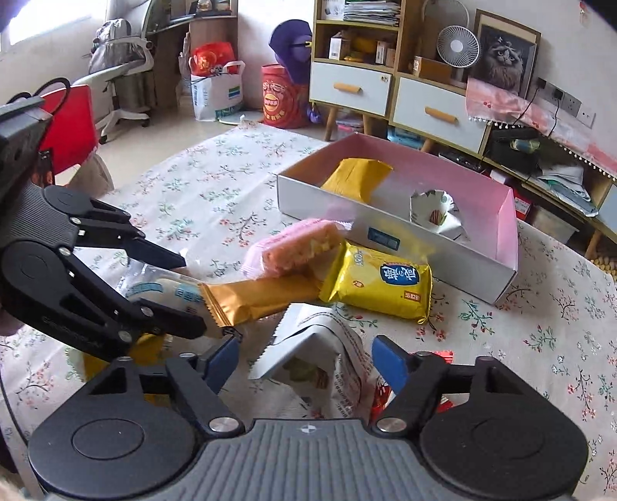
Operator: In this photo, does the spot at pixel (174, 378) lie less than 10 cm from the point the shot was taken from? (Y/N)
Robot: Y
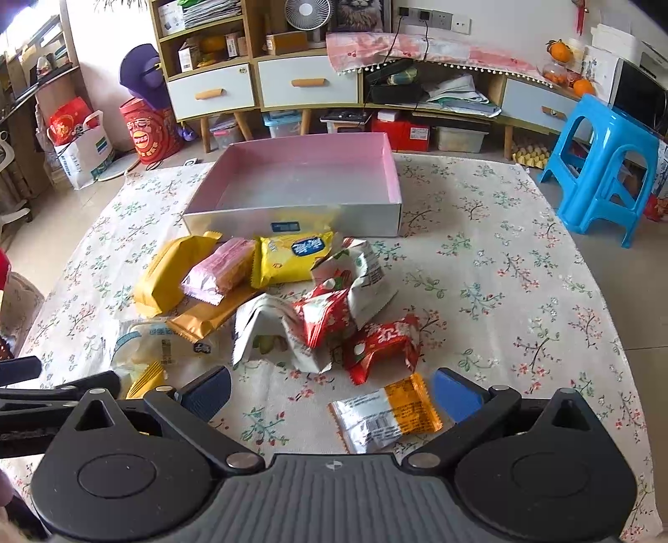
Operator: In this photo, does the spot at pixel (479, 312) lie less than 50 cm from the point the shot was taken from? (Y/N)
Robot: Y
